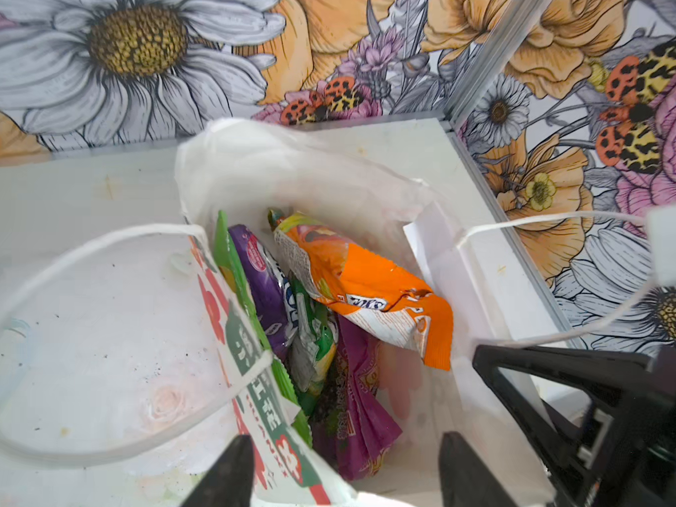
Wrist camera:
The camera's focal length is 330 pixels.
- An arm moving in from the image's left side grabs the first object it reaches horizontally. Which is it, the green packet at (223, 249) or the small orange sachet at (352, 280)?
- The green packet
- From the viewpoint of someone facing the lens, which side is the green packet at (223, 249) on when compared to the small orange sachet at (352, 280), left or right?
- Right
